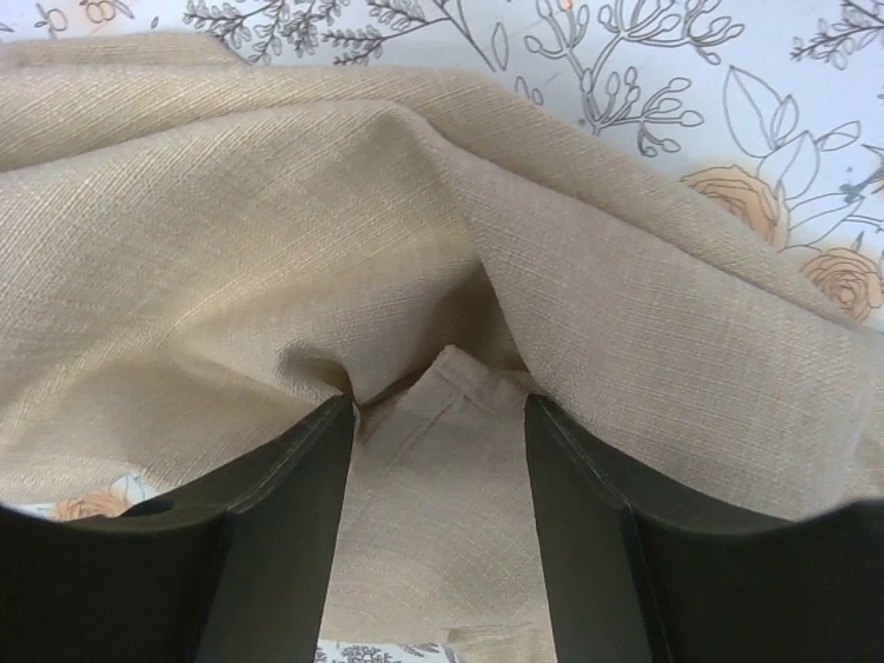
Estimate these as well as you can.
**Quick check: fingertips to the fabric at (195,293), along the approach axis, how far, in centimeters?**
2.6 centimeters

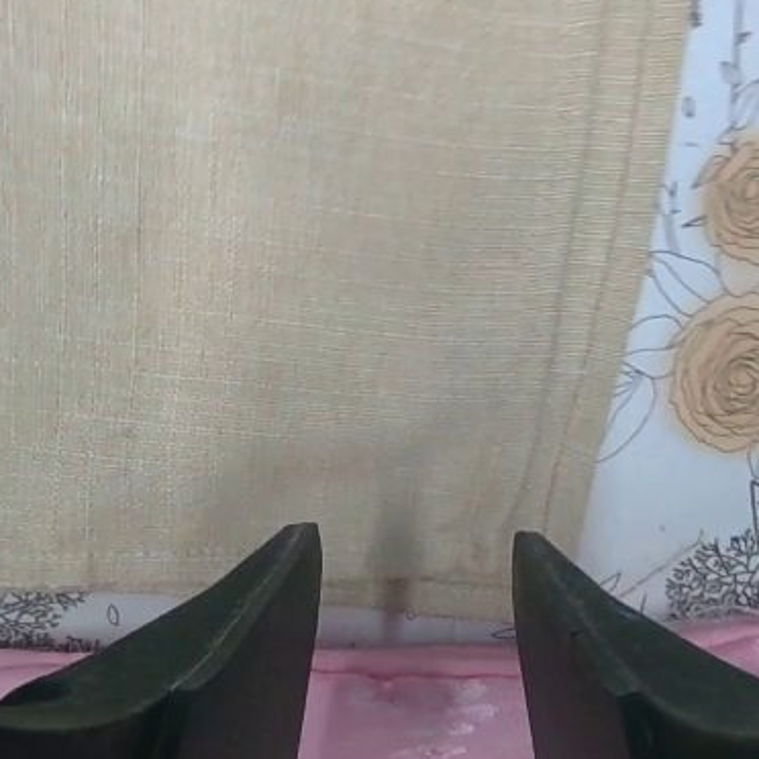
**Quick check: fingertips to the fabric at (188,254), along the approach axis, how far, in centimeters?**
6.2 centimeters

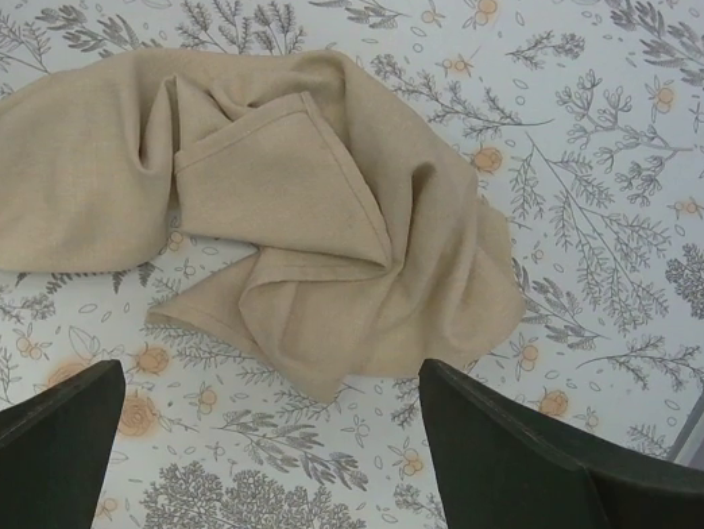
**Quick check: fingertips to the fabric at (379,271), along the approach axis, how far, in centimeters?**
14.8 centimeters

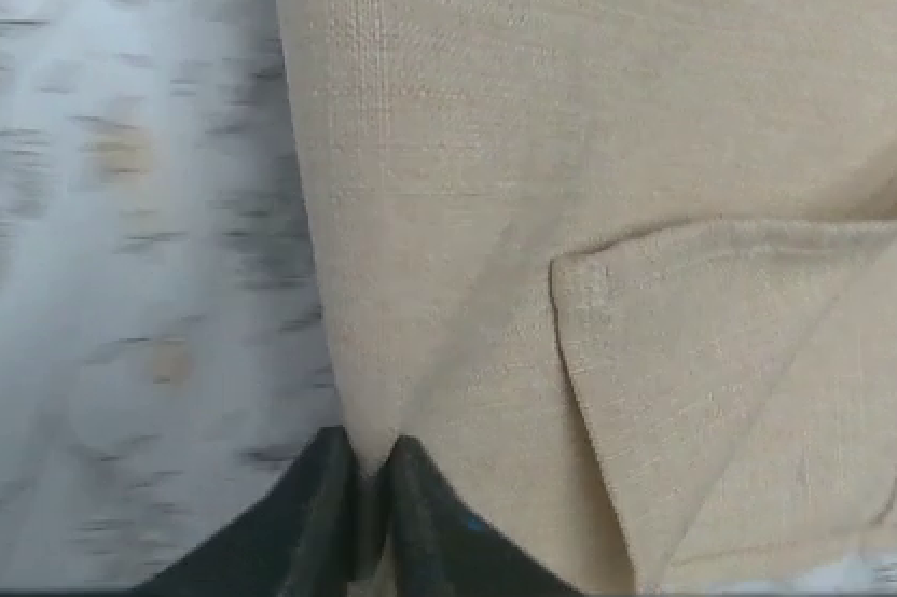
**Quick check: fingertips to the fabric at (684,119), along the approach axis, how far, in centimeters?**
8.0 centimeters

